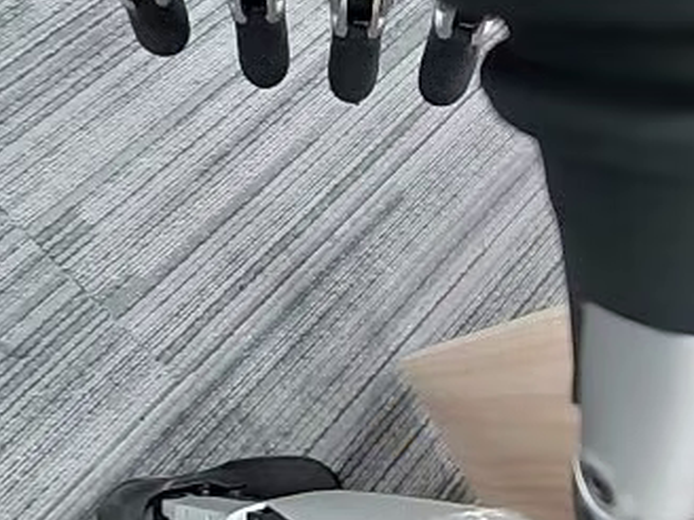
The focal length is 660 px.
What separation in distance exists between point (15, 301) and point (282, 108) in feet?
0.977

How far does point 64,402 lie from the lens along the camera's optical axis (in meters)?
0.524

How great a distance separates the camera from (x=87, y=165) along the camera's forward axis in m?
0.578

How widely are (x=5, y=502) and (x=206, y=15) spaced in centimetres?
47.1

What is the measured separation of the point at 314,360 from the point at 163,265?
6.15 inches

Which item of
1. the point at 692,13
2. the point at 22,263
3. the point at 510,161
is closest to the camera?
the point at 692,13

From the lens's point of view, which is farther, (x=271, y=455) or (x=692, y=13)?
(x=271, y=455)

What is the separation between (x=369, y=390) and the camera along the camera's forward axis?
0.583 m

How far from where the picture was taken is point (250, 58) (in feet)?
0.599

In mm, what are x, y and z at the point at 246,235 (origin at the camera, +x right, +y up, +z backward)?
(-92, 22, -596)

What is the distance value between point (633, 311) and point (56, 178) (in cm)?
58.1

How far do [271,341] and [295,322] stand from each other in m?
0.027

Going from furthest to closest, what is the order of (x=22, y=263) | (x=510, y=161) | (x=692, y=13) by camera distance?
(x=510, y=161) → (x=22, y=263) → (x=692, y=13)

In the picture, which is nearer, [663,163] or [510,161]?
[663,163]

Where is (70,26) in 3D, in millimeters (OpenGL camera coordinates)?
(-260, 220, -609)

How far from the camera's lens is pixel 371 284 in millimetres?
611

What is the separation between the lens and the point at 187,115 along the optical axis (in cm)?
61.4

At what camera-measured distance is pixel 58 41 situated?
60.2cm

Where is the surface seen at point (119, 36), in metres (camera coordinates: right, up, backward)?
(-0.216, 0.212, -0.618)

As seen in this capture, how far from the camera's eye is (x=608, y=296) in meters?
0.069

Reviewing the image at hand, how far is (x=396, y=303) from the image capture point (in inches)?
24.07

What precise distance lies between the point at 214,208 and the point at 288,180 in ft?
0.247

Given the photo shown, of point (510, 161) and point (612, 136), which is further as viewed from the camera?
point (510, 161)
